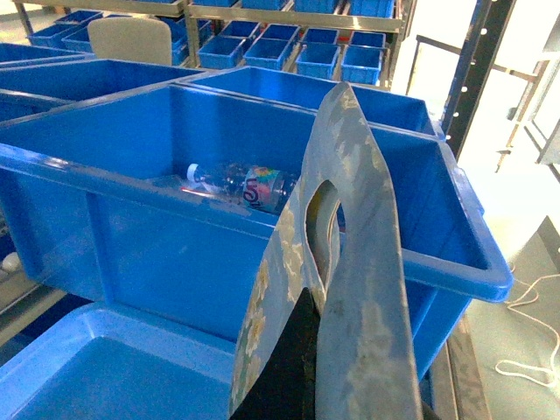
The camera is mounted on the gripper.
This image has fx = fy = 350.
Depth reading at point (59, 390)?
Around 31.5 centimeters.
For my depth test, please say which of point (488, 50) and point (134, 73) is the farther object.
Point (134, 73) is further away.
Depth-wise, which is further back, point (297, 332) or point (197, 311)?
Probably point (197, 311).
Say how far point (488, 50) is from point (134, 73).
It comes to 81.2 centimeters.
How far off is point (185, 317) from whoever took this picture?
It's about 34.4 centimeters away.
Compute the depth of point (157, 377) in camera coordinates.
That's 33.2 centimeters.
